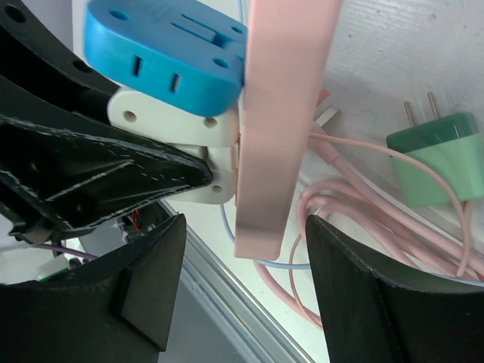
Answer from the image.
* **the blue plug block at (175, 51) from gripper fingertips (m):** 0.085
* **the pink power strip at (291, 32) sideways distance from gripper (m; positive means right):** +0.015
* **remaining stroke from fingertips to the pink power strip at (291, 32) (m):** 0.012
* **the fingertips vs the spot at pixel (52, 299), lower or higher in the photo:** higher
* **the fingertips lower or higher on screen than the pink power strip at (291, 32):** lower
